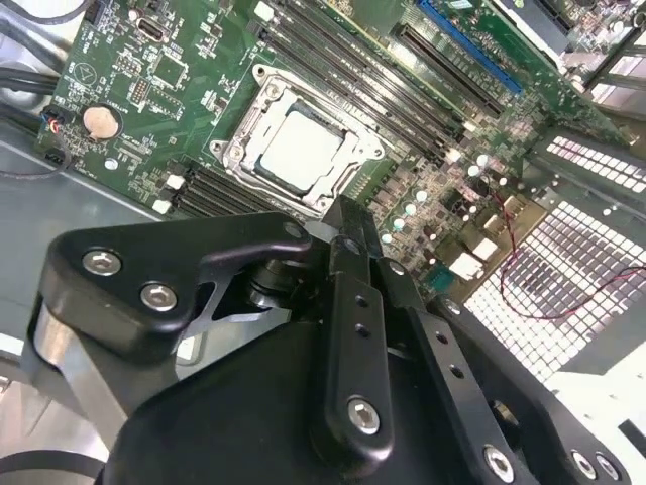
Relative to the camera, pixel (75, 238) sits at a depth of 7.3cm.
In this image, the depth of pixel (507, 95) is roughly 27.4cm.
Of pixel (520, 467) and pixel (186, 123), the more remote from the camera is pixel (186, 123).
